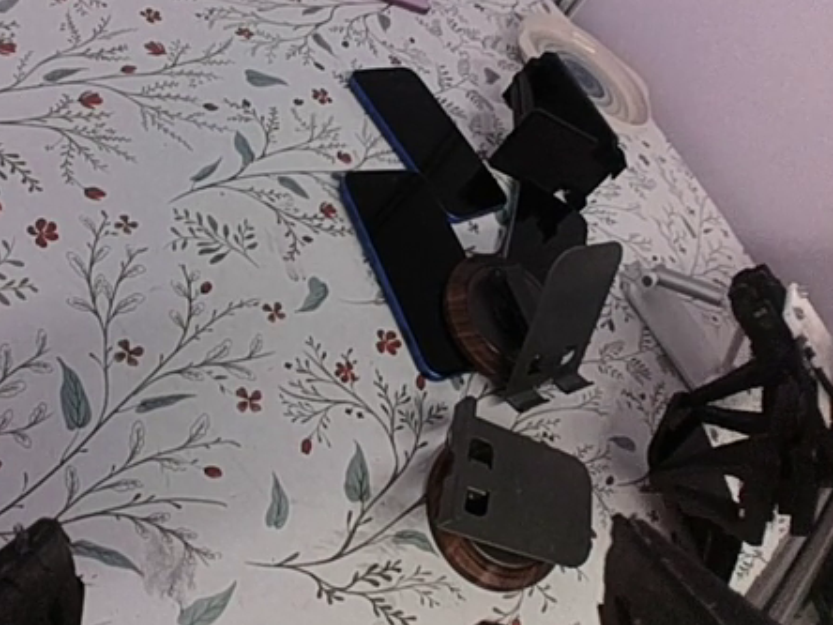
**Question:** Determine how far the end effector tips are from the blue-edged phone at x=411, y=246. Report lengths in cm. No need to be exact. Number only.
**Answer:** 31

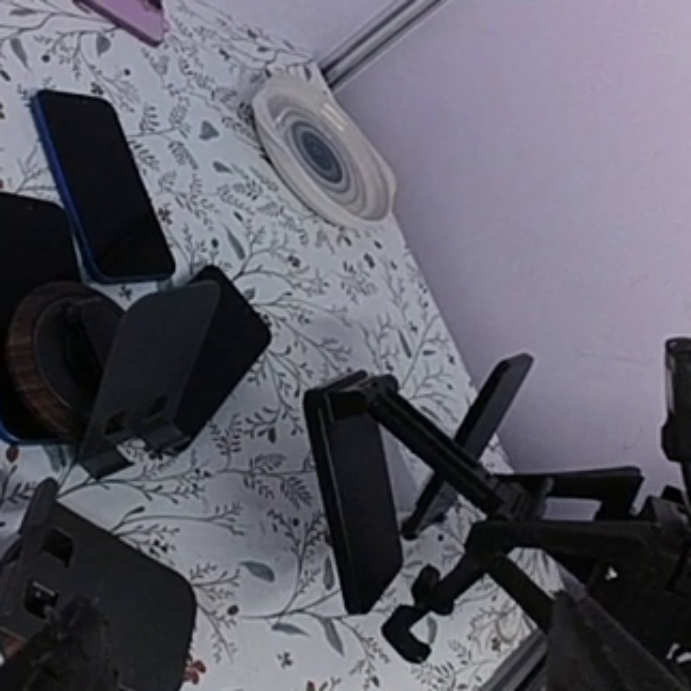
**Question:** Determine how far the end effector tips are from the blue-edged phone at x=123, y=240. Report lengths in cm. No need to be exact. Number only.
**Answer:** 39

